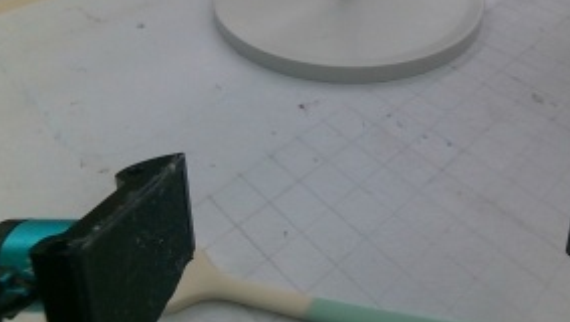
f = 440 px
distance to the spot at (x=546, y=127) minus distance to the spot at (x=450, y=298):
5.9 centimeters
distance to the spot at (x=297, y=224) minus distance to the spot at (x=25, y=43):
-12.2 centimeters
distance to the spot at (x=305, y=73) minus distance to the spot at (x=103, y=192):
4.6 centimeters
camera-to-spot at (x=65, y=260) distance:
6.3 centimeters
